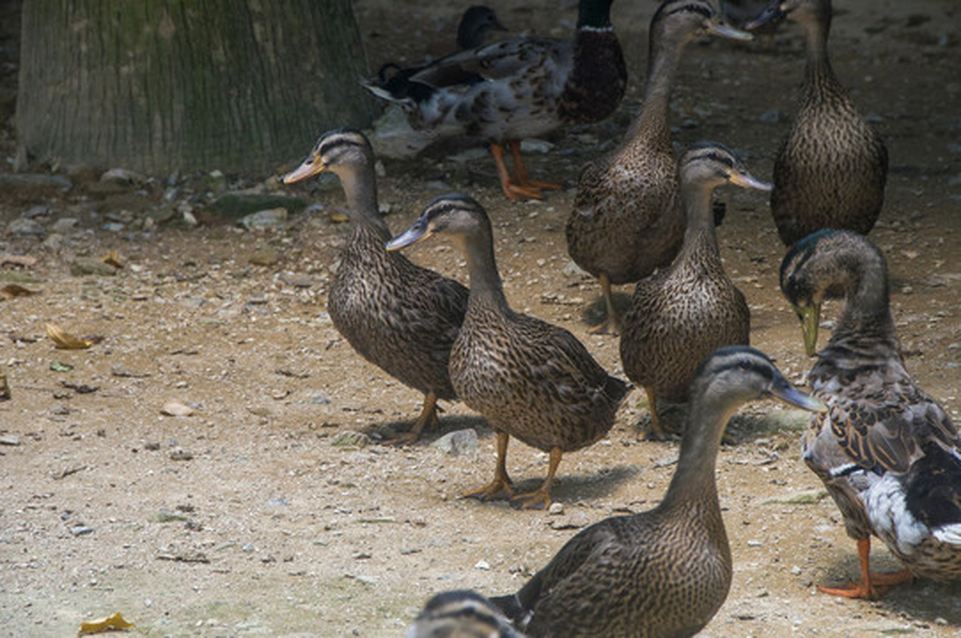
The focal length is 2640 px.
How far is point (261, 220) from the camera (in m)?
17.391
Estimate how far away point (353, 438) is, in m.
12.273
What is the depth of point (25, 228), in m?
16.984
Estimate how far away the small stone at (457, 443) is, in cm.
1250.0
